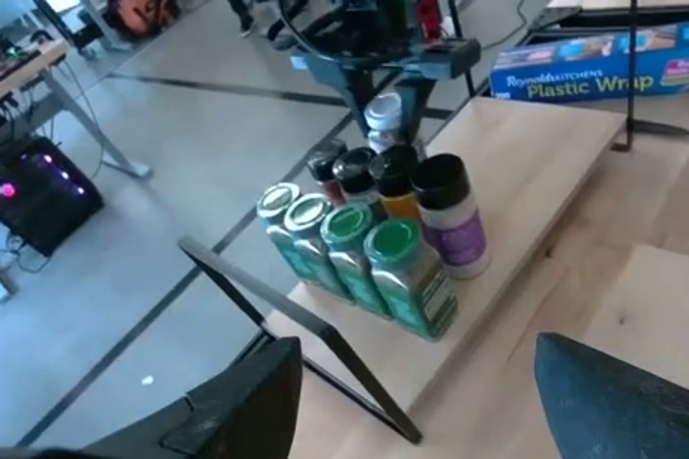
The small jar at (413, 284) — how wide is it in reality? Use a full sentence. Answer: The width of the small jar at (413, 284) is 5.2 cm.
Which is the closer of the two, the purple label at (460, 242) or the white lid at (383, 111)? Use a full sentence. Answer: Between the purple label at (460, 242) and the white lid at (383, 111), the one closer to the camera is the purple label.
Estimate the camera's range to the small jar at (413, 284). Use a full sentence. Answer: From the lens, the small jar at (413, 284) is about 36.2 cm away.
